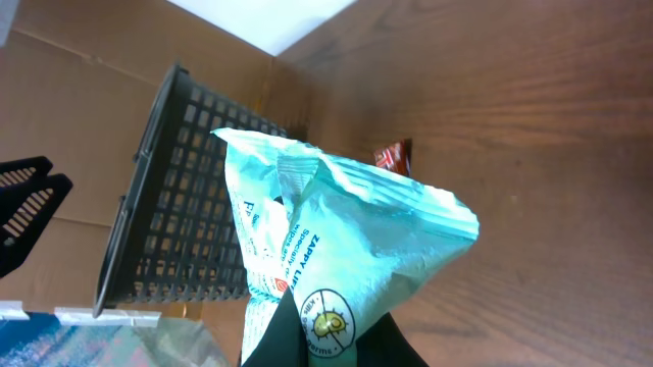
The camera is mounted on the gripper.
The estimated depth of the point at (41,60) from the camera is 748 mm.
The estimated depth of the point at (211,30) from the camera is 945 mm.
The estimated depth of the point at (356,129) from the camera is 551 mm.
